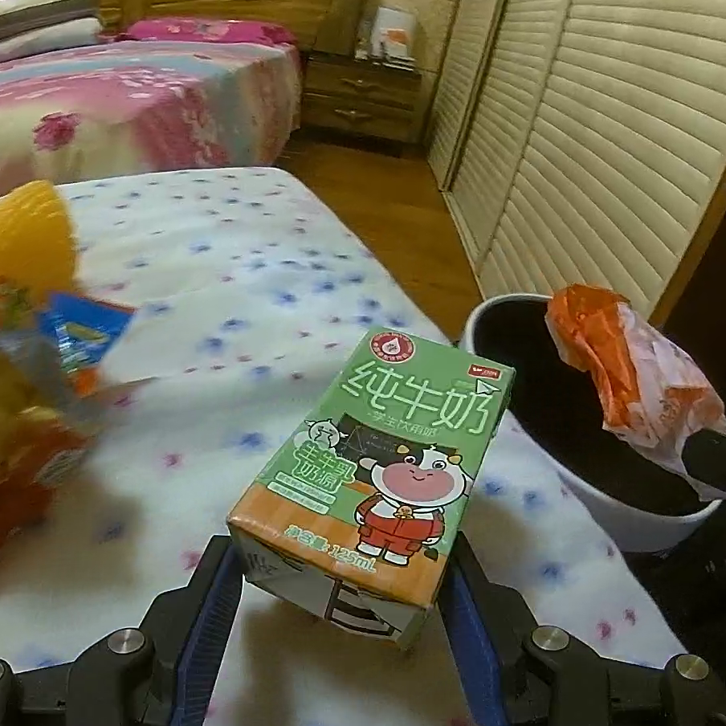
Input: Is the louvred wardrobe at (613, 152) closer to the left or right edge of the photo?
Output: right
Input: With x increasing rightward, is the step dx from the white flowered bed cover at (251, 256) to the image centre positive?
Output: yes
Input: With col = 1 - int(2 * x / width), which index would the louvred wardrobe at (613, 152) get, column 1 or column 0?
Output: column 0
